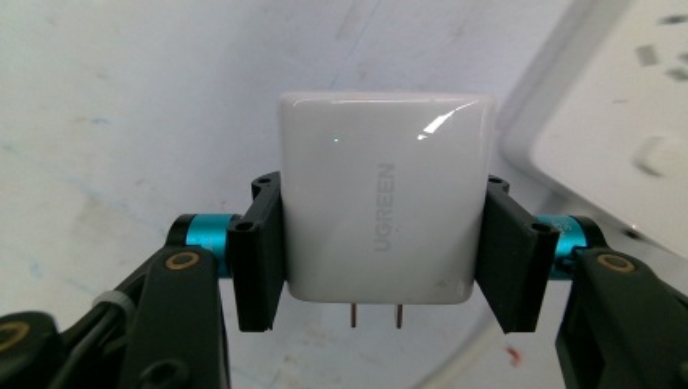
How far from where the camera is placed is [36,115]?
0.171 meters

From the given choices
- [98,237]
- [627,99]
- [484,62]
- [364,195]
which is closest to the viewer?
[364,195]

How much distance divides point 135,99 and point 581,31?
20.0 centimetres

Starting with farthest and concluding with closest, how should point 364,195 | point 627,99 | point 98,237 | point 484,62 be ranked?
point 98,237
point 484,62
point 627,99
point 364,195

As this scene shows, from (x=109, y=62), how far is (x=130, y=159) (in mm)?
46

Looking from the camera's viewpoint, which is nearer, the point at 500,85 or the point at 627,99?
the point at 627,99

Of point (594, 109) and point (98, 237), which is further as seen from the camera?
point (98, 237)

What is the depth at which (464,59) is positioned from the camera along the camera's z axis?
155 millimetres

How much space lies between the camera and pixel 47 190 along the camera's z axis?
0.179 meters

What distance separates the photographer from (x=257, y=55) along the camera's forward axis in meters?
0.160

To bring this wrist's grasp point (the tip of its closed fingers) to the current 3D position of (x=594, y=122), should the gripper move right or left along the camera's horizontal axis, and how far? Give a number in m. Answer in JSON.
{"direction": "right", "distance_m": 0.083}

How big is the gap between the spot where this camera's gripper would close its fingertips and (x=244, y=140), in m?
0.086

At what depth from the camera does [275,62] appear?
0.160 meters

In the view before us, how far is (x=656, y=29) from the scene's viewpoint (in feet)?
0.404

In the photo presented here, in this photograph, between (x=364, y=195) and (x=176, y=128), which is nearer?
(x=364, y=195)

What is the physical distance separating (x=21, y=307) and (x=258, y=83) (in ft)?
0.597

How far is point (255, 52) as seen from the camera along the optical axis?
159 millimetres

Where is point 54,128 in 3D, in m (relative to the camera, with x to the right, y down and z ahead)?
(-0.143, -0.032, 0.172)

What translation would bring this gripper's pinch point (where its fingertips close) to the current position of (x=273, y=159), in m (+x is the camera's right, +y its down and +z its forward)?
(-0.043, -0.024, 0.055)

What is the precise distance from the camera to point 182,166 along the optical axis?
0.172 meters

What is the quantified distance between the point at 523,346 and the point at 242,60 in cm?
19.9

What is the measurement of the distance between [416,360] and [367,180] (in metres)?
0.144

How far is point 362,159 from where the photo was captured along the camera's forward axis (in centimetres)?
7.9

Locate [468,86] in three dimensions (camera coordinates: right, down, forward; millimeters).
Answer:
(56, -48, 157)

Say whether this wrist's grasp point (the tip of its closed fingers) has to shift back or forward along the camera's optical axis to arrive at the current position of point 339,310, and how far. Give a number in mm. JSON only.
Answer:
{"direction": "forward", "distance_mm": 70}

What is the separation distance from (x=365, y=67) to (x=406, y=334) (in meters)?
0.135

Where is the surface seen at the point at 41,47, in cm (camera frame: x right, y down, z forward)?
(-14.2, -6.9, 16.4)
